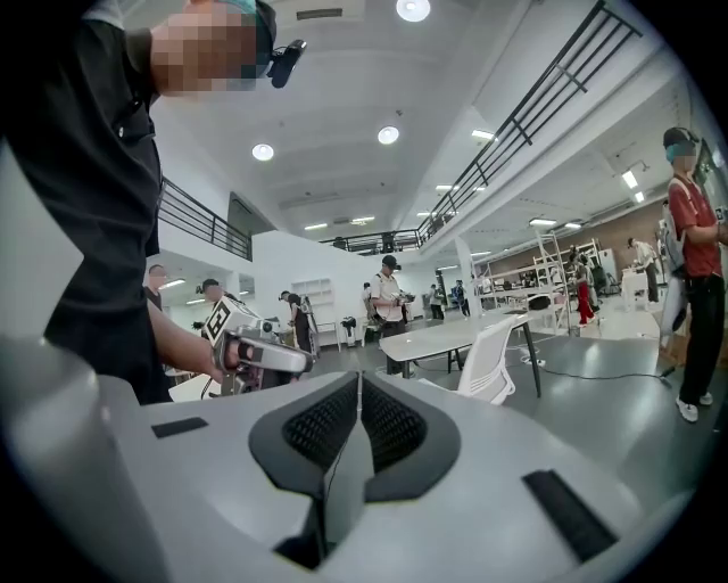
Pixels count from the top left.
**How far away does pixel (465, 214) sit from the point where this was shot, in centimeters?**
335.9 centimeters

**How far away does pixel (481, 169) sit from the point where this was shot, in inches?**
113.4 inches

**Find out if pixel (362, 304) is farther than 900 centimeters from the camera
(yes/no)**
No

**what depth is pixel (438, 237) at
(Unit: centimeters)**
485.1 centimeters

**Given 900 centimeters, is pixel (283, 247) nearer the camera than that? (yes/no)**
Yes

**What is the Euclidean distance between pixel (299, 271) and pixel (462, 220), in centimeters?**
440.6 centimeters

